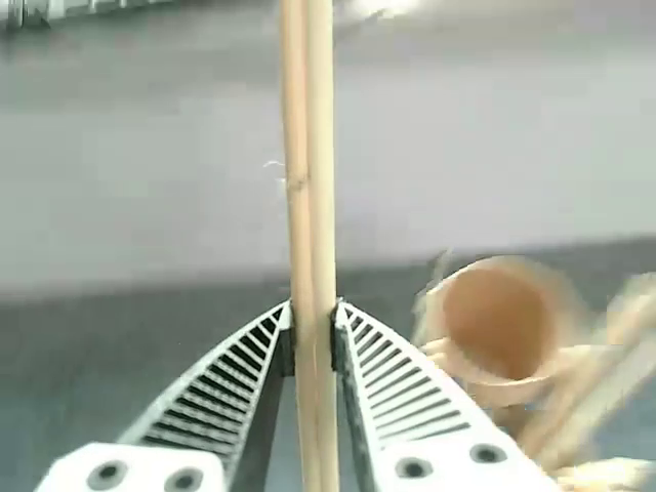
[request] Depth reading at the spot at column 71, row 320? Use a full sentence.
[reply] The scene depth at the spot at column 71, row 320 is 0.507 m.
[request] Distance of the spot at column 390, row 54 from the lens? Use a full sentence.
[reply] The scene depth at the spot at column 390, row 54 is 0.341 m.
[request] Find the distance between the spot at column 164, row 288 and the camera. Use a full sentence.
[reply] The spot at column 164, row 288 sits 0.520 m from the camera.
